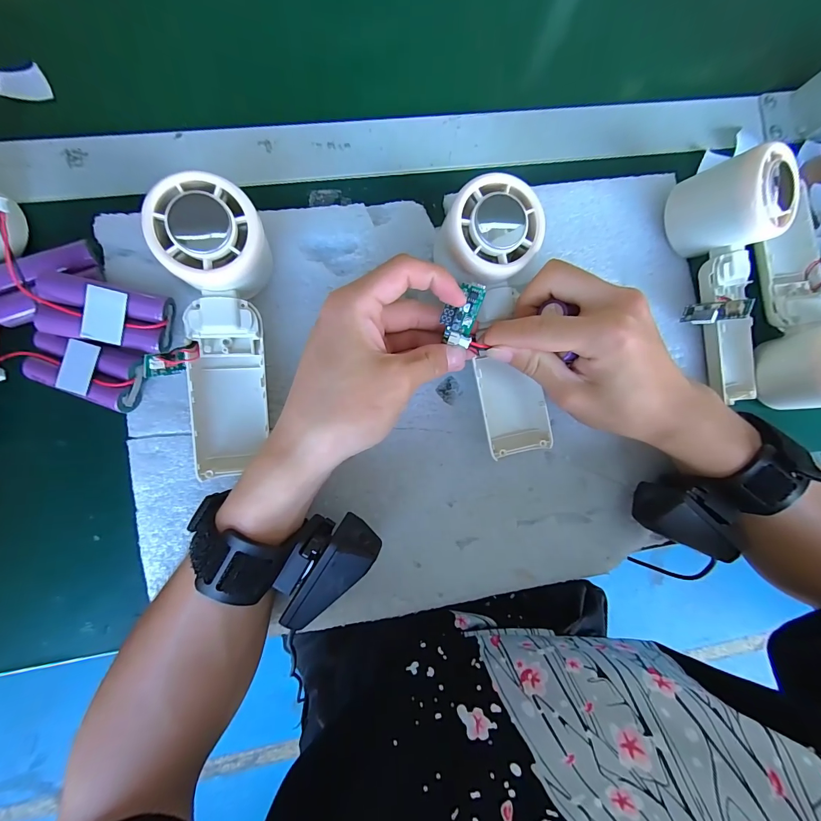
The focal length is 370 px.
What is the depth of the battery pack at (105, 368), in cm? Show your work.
Edge pixels: (24, 359), (142, 388)
Physical size: about 7.4 cm
Size in the image = sqrt((142 - 24)^2 + (388 - 359)^2) = 122 px
Depth = focal length * physical size / size in the image = 370 * 7.4 / 122 = 22.4 cm
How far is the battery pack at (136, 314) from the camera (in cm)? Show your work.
Edge pixels: (33, 290), (172, 318)
Physical size: about 8.4 cm
Size in the image = sqrt((172 - 33)^2 + (318 - 290)^2) = 142 px
Depth = focal length * physical size / size in the image = 370 * 8.4 / 142 = 21.9 cm
